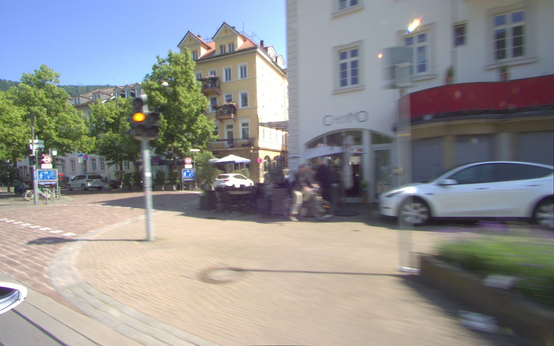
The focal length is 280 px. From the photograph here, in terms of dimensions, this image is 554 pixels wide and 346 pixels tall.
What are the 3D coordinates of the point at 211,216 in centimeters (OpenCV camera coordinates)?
(-252, 139, 1075)

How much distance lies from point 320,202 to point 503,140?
5.95 metres

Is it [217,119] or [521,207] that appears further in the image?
[217,119]

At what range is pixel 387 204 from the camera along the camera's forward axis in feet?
25.9

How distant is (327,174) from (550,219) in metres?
5.48

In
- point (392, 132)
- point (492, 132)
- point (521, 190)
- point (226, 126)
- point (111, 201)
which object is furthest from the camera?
point (226, 126)

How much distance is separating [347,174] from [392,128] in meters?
3.80

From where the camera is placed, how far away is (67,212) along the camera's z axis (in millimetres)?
11413

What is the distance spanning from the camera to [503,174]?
688 cm

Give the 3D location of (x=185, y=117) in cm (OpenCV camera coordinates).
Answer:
(-766, -483, 2356)

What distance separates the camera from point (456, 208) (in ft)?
23.5

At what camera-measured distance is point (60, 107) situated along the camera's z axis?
2315 centimetres

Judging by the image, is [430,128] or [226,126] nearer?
[430,128]

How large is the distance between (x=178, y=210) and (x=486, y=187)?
10.5m

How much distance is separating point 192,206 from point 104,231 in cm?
551

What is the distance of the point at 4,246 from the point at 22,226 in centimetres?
289

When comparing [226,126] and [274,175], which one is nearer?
[274,175]

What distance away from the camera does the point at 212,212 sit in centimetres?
1159

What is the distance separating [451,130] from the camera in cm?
881

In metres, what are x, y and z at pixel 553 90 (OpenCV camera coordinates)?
(7.82, -2.39, 8.02)

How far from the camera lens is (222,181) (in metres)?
23.2

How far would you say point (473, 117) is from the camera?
8353 millimetres

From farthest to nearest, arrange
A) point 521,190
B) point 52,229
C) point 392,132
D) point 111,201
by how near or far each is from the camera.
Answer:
1. point 111,201
2. point 392,132
3. point 52,229
4. point 521,190
